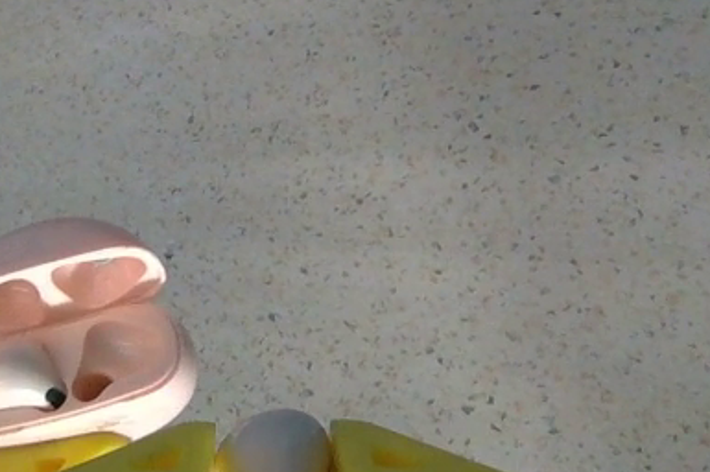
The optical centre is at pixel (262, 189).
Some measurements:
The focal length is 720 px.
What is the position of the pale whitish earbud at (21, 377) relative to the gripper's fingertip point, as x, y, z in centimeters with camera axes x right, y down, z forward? [-4.9, 0.2, 4.8]
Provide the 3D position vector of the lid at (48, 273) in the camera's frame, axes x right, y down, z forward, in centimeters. [-4.2, 1.7, 14.3]
